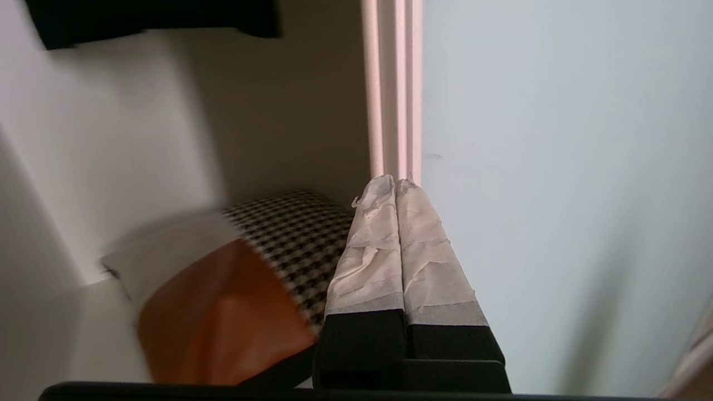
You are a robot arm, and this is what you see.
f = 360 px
### In this photo, does point (x=628, y=116) lie less than 20 centimetres from the point the shot was taken from? Write 1 for yes and 0 for no.
0

### How far is point (x=601, y=126) from where the picture was taken, in cm?
Roughly 32.1 centimetres.

### Quick sanity check: point (x=606, y=83) more than 20 centimetres out from the camera? Write 1 for yes and 0 for no.
1

